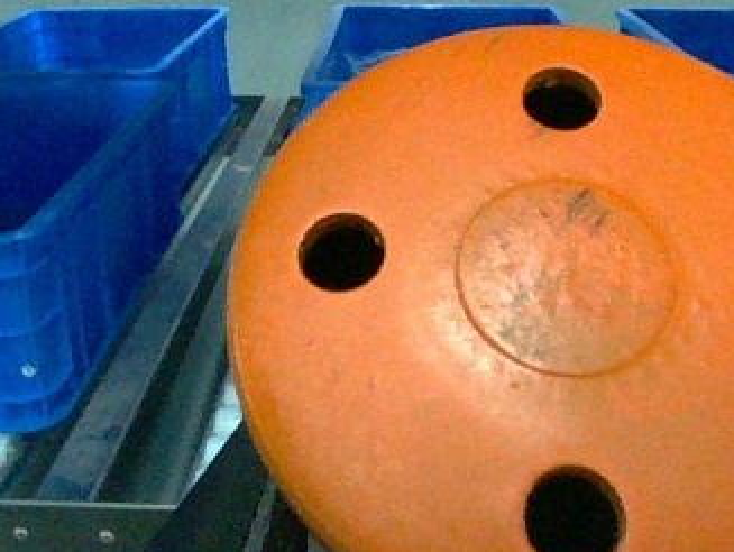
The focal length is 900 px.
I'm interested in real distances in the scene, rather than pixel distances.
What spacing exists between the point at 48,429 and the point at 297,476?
2.200ft

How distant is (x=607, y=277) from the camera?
0.213 ft

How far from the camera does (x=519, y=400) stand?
65 millimetres

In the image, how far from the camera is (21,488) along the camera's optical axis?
2.187 ft

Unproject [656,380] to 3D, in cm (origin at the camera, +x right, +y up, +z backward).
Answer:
(2.1, -0.7, -6.5)

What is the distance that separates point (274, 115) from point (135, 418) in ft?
2.401

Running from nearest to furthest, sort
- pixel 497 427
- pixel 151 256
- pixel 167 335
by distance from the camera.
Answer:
pixel 497 427
pixel 167 335
pixel 151 256

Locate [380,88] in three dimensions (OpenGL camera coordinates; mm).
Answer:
(1, 15, -71)

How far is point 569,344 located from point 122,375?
697mm

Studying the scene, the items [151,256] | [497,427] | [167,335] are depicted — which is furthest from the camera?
[151,256]

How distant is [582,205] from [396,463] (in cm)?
2.3

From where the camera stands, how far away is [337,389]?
0.068 metres

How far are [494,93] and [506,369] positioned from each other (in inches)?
0.82

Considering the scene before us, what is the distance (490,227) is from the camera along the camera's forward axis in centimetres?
6.6

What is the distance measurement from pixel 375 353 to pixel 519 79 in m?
0.024

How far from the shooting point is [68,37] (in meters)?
1.400

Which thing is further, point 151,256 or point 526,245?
point 151,256

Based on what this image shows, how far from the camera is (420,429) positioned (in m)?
0.066

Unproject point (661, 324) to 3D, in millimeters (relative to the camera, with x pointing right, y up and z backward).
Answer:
(21, -3, -65)

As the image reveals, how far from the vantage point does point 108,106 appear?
98.7 cm

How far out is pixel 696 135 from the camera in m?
0.067

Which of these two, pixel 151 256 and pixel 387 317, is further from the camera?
pixel 151 256
